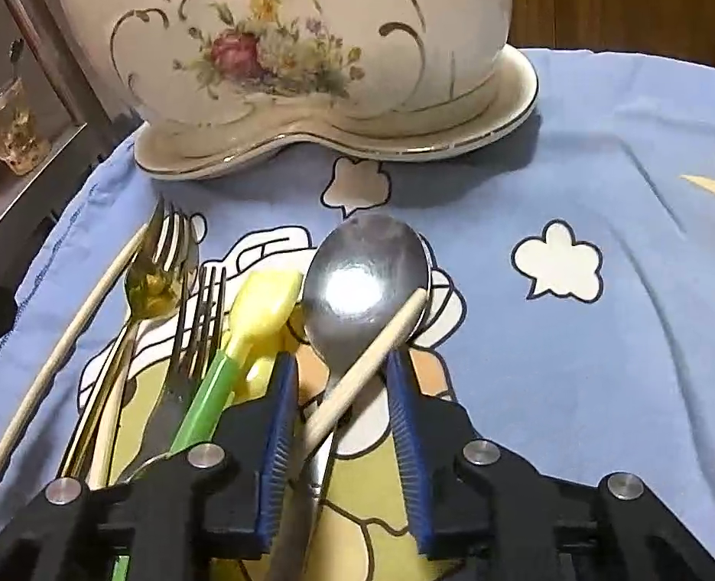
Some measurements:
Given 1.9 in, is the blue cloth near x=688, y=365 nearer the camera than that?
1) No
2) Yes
1) No
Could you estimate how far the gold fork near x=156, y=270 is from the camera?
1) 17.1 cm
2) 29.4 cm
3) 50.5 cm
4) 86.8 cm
1) 17.1 cm
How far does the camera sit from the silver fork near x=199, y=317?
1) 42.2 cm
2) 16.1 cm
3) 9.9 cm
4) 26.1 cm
2) 16.1 cm
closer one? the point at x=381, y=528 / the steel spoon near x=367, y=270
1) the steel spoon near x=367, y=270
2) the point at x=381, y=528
2) the point at x=381, y=528
